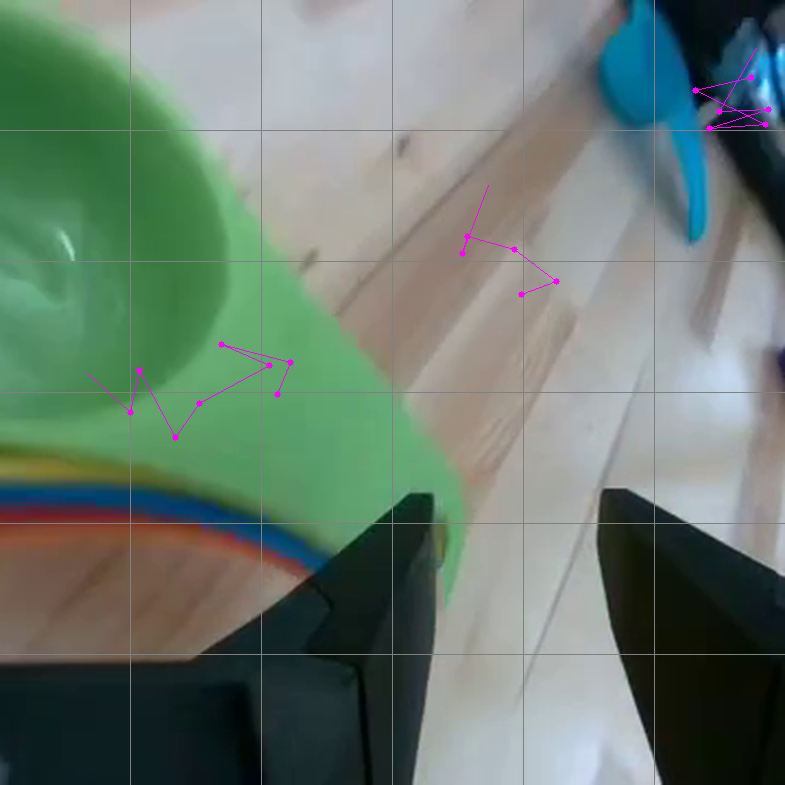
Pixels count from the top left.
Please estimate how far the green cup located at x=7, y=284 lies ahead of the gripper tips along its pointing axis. 4 cm
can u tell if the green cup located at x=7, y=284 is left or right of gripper left
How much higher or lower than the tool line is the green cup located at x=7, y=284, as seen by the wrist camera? up: 3 cm
